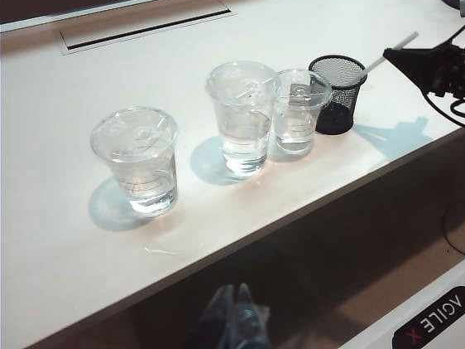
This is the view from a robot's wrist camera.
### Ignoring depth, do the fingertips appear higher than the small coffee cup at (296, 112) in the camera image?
no

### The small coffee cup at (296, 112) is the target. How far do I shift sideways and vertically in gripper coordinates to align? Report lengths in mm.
39 millimetres right, then 124 millimetres down

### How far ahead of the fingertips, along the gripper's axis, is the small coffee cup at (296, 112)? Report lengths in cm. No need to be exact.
41 centimetres

